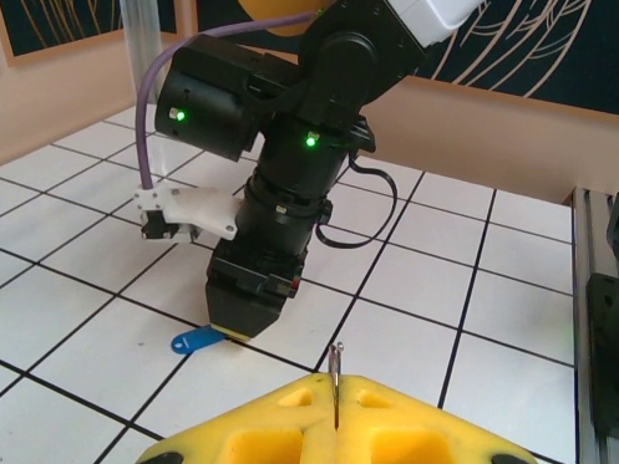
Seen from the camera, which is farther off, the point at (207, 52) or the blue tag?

The blue tag

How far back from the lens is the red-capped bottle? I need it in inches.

No red-capped bottle in view, so I can't say.

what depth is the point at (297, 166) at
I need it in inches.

Around 12.3 inches

